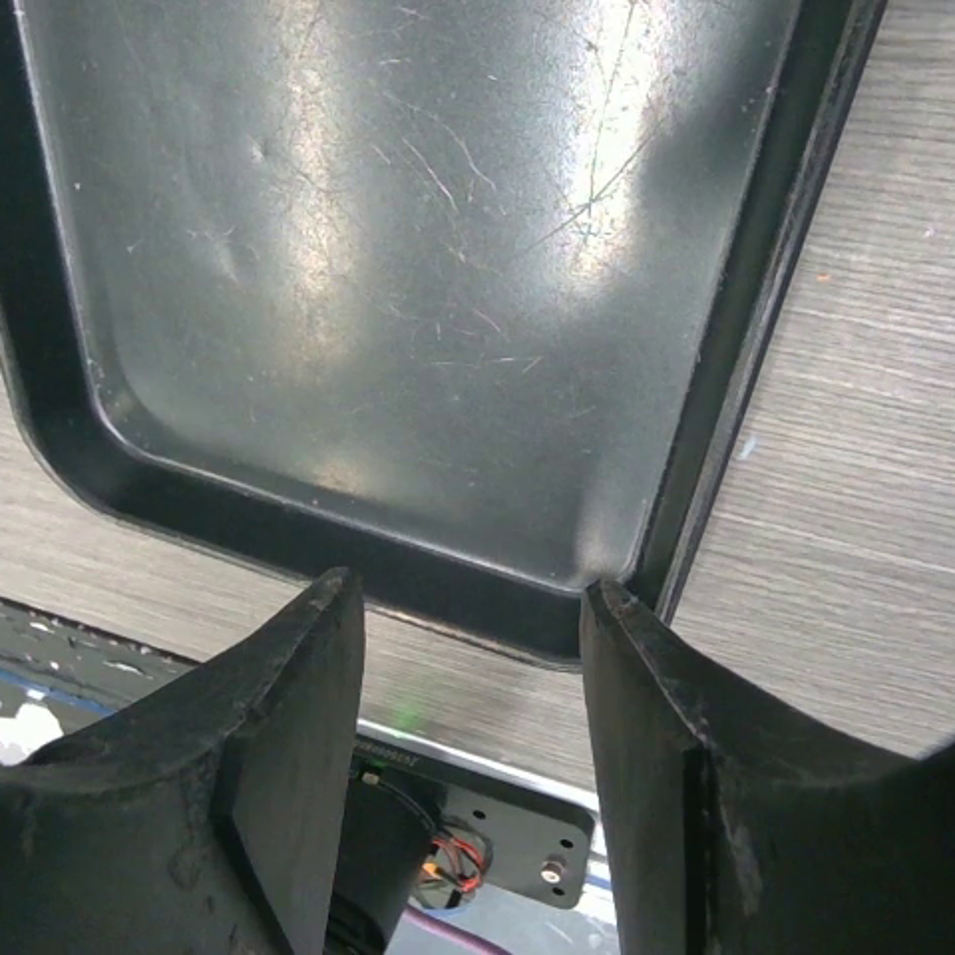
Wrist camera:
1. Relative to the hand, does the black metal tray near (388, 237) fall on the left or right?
Relative to the end effector, the black metal tray near (388, 237) falls on the left.
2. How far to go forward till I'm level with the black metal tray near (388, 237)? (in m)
Measured along the approach axis, the fingertips are short of the black metal tray near (388, 237) by 0.131 m.
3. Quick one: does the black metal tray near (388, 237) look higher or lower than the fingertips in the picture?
The black metal tray near (388, 237) is higher in the picture.
